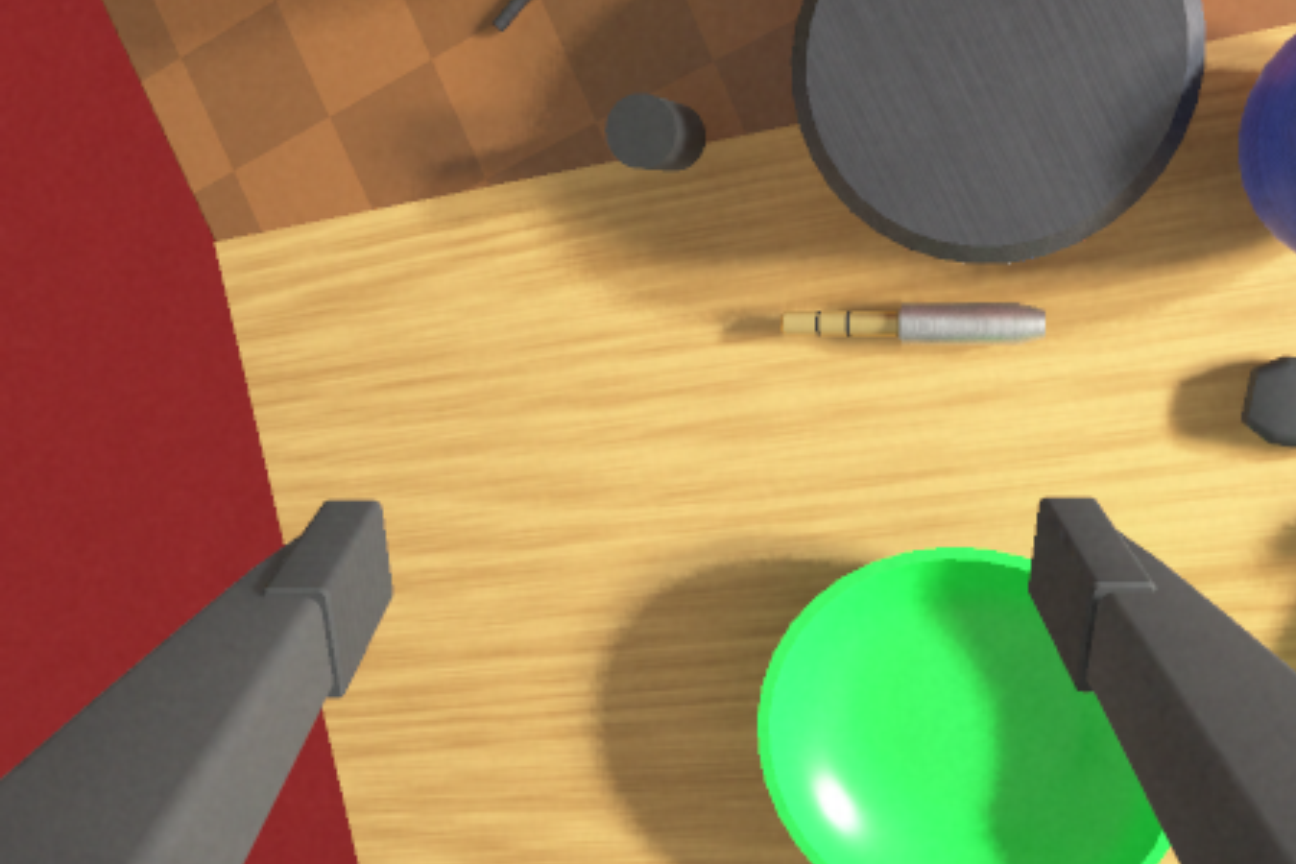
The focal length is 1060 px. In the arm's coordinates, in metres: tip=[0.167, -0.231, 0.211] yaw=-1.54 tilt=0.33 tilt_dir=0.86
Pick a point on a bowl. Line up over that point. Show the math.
Bowl: pixel (948, 747)
Where the gripper would land: (825, 398)
Offset right in the picture ≈ 0.034 m
Offset up in the picture ≈ -0.090 m
Picture right, in the arm's axes = (cos(yaw), sin(yaw)) = (cos(-1.54), sin(-1.54)) = (0.031, -1.000)
Picture up, in the arm's axes = (-sin(yaw), cos(yaw)) = (1.000, 0.031)
Move = offset right × picture right + offset up × picture up = 0.034 × (0.031, -1.000) + (-0.090) × (1.000, 0.031) = (-0.089, -0.037) m
Goal = tip + move = (0.167, -0.231) + (-0.089, -0.037) = (0.078, -0.268) m
Length of the move = √((-0.089)² + (-0.037)²) = 0.096 m
Lined up to begin with (within 0.02 m)? 0.096 ≥ 0.02, so no
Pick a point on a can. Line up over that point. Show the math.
Can: pixel (997, 56)
Where the gripper would land: (825, 398)
Offset right in the picture ≈ 0.040 m
Offset up in the picture ≈ 0.081 m
Picture right, in the arm's axes = (cos(yaw), sin(yaw)) = (cos(-1.54), sin(-1.54)) = (0.031, -1.000)
Picture up, in the arm's axes = (-sin(yaw), cos(yaw)) = (1.000, 0.031)
Move = offset right × picture right + offset up × picture up = 0.040 × (0.031, -1.000) + 0.081 × (1.000, 0.031) = (0.082, -0.037) m
Goal = tip + move = (0.167, -0.231) + (0.082, -0.037) = (0.249, -0.268) m
Length of the move = √(0.082² + (-0.037)²) = 0.090 m
Lined up to begin with (within 0.02 m)? 0.090 ≥ 0.02, so no
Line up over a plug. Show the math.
Plug: pixel (925, 324)
Where the gripper would land: (825, 398)
Offset right in the picture ≈ 0.026 m
Offset up in the picture ≈ 0.021 m
Picture right, in the arm's axes = (cos(yaw), sin(yaw)) = (cos(-1.54), sin(-1.54)) = (0.031, -1.000)
Picture up, in the arm's axes = (-sin(yaw), cos(yaw)) = (1.000, 0.031)
Move = offset right × picture right + offset up × picture up = 0.026 × (0.031, -1.000) + 0.021 × (1.000, 0.031) = (0.022, -0.025) m
Goal = tip + move = (0.167, -0.231) + (0.022, -0.025) = (0.189, -0.256) m
Length of the move = √(0.022² + (-0.025)²) = 0.033 m
Lined up to begin with (within 0.02 m)? 0.033 ≥ 0.02, so no
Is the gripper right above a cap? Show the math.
Cap: pixel (655, 133)
Where the gripper would land: (825, 398)
Offset right in the picture ≈ -0.037 m
Offset up in the picture ≈ 0.066 m
Picture right, in the arm's axes = (cos(yaw), sin(yaw)) = (cos(-1.54), sin(-1.54)) = (0.031, -1.000)
Picture up, in the arm's axes = (-sin(yaw), cos(yaw)) = (1.000, 0.031)
Move = offset right × picture right + offset up × picture up = -0.037 × (0.031, -1.000) + 0.066 × (1.000, 0.031) = (0.065, 0.039) m
Goal = tip + move = (0.167, -0.231) + (0.065, 0.039) = (0.232, -0.192) m
Length of the move = √(0.065² + 0.039²) = 0.076 m
Lined up (within 0.02 m)? 0.076 ≥ 0.02, so no
